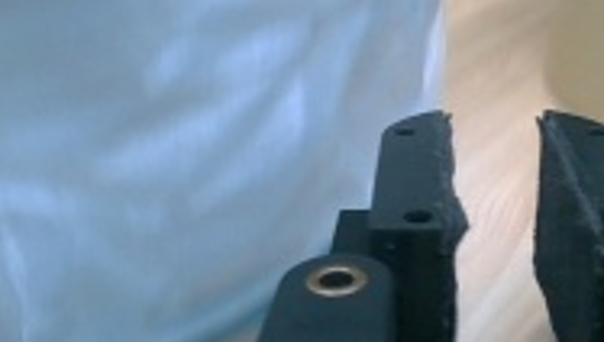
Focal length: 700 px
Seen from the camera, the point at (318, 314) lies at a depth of 0.072 metres.
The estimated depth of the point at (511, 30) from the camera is 0.471 metres.
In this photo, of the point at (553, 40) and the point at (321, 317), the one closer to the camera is the point at (321, 317).
